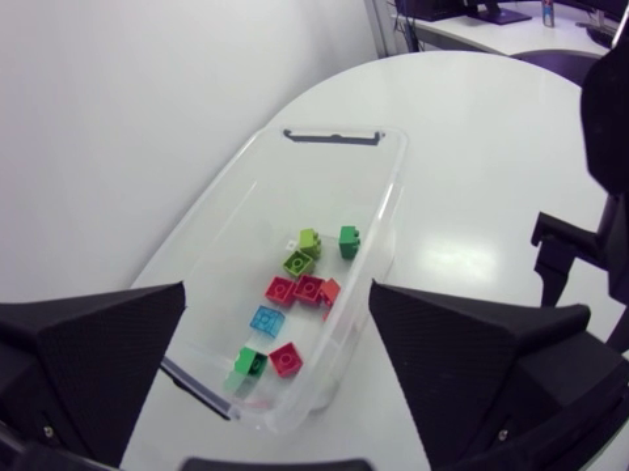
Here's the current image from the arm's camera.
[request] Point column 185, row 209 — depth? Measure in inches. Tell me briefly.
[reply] In camera coordinates, point column 185, row 209 has a depth of 23.2 in.
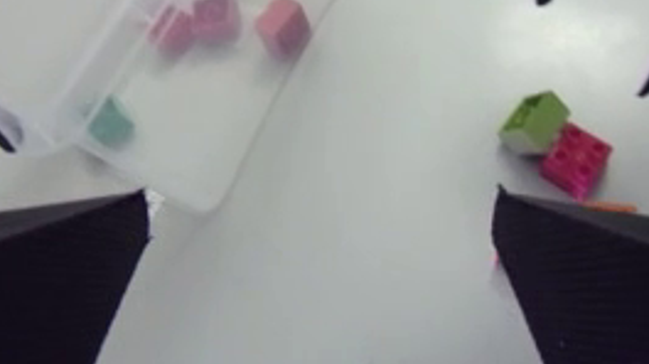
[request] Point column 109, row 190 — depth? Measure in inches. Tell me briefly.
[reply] In camera coordinates, point column 109, row 190 has a depth of 15.5 in.
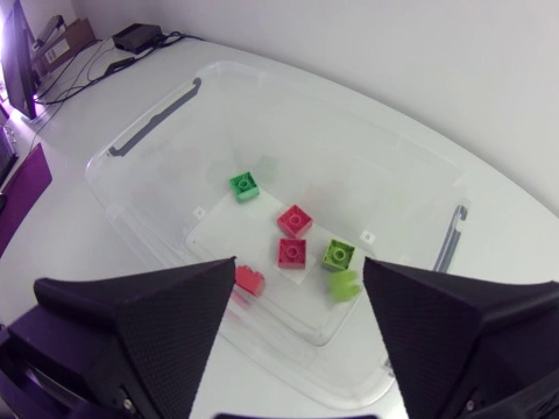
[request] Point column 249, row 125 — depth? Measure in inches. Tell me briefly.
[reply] In camera coordinates, point column 249, row 125 has a depth of 11.3 in.
